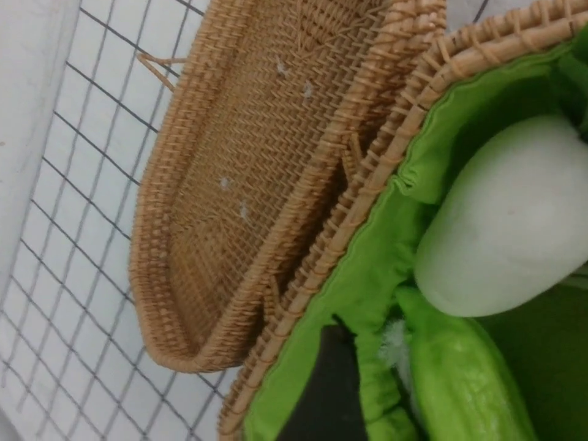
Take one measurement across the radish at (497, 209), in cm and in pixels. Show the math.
Physical span ≈ 4.8 cm
Edge pixels: (460, 173), (567, 276)
Apparent span = sqrt((567 - 460)^2 + (276 - 173)^2) = 149 px
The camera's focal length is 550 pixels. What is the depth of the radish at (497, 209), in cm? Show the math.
Distance from the camera = focal length * physical span / apparent span = 550 * 4.8 / 149 = 17.7 cm
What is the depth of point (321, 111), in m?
0.32
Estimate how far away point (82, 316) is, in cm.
51.7
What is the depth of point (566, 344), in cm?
21.2
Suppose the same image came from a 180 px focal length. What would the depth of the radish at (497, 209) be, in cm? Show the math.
Distance from the camera = focal length * physical span / apparent span = 180 * 4.8 / 149 = 5.8 cm
